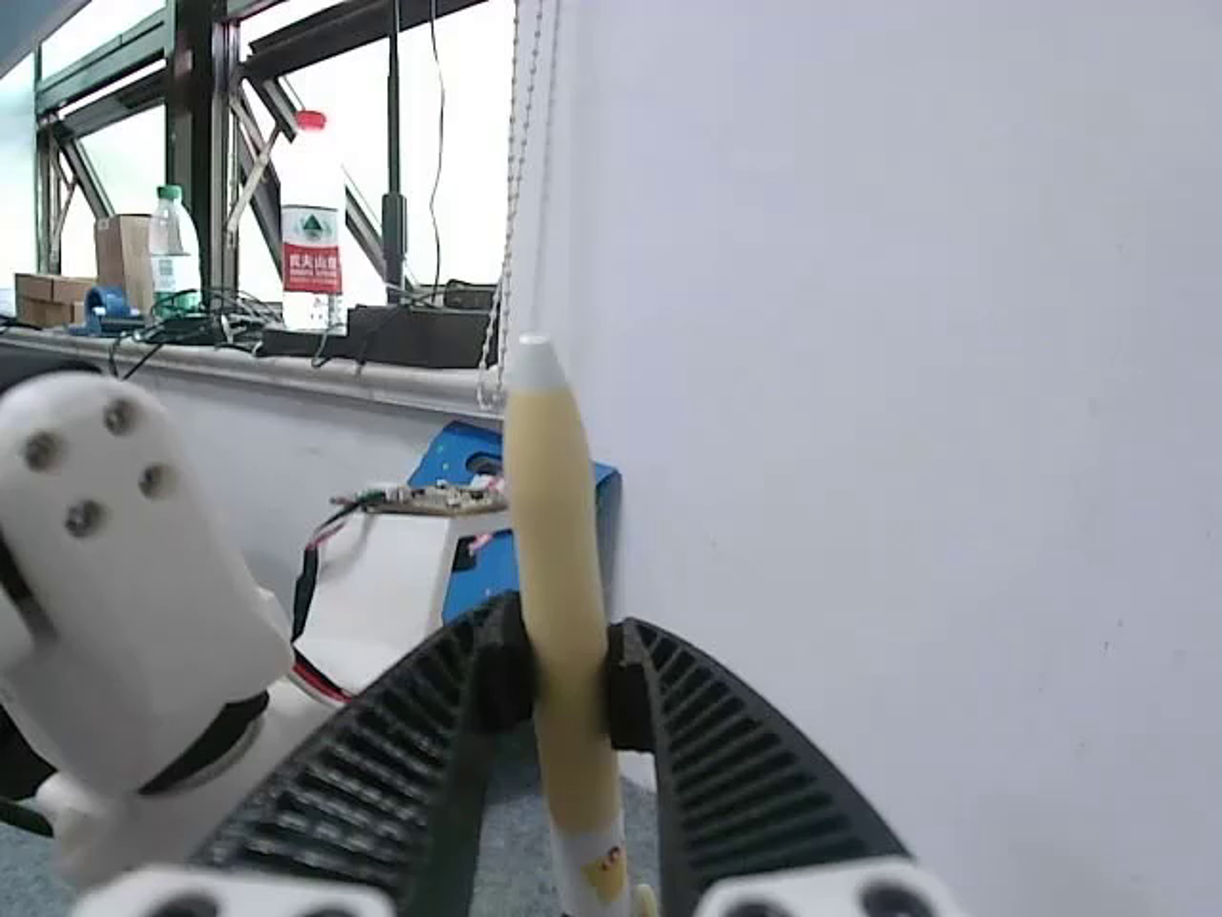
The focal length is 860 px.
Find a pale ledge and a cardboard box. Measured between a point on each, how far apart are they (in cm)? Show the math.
Pale ledge: at (231, 365), depth ≈ 92.6 cm
Cardboard box: at (121, 258), depth ≈ 111.0 cm
Offset across the image ≈ 27.6 cm
Depth offset = 111.0 - 92.6 = 18.4 cm
Total distance = √(offset across the image² + depth offset²) = √(27.6² + 18.4²) = 33.2 cm
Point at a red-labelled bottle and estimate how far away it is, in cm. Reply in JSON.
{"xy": [310, 213], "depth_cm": 91.3}
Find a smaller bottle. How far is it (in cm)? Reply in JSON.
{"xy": [174, 234], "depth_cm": 105.0}
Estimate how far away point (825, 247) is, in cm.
48.0
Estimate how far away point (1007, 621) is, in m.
0.431
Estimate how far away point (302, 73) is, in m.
1.275
